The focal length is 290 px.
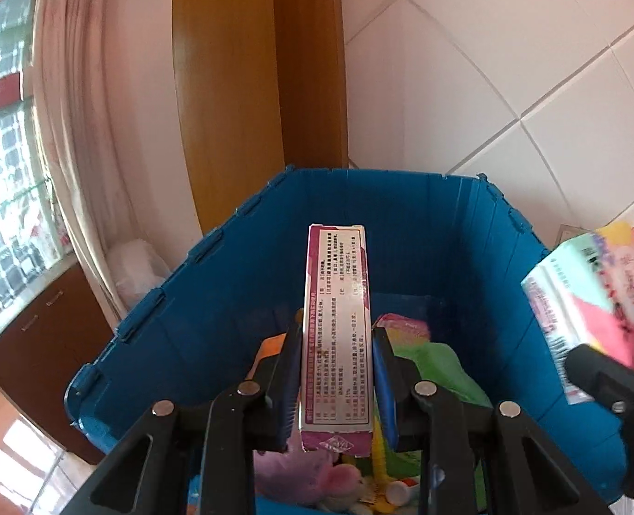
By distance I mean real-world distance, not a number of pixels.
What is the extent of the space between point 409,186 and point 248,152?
36.7cm

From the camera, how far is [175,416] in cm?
6.5

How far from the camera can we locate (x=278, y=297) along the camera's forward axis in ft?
1.547

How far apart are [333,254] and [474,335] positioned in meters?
0.402

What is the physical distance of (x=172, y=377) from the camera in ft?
0.747

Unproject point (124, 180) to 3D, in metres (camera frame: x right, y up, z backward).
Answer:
(-0.876, 0.345, -1.032)

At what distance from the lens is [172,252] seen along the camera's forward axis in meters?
1.160

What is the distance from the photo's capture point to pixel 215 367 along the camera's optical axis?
295 mm

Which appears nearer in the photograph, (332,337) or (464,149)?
(332,337)

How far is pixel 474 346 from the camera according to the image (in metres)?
0.405

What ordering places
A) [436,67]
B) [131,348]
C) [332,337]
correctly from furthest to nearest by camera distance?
[436,67], [131,348], [332,337]

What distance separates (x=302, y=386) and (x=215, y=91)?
2.195 ft

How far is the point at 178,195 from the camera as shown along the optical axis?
3.265ft

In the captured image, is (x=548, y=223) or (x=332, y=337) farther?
(x=548, y=223)

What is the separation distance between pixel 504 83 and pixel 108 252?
1.446m

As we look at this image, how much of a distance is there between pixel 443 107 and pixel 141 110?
1046 millimetres

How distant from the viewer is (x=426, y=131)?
1.967ft

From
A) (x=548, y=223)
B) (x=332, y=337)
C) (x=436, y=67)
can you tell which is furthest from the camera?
(x=548, y=223)

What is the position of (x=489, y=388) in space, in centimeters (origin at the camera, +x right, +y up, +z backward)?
(24.0, -18.6, -31.5)

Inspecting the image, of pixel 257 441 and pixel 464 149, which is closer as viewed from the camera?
pixel 257 441

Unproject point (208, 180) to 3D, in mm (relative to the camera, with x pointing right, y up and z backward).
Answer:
(-288, 202, -691)

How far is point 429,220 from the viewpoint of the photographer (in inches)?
22.09

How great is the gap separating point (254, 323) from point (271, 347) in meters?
0.110
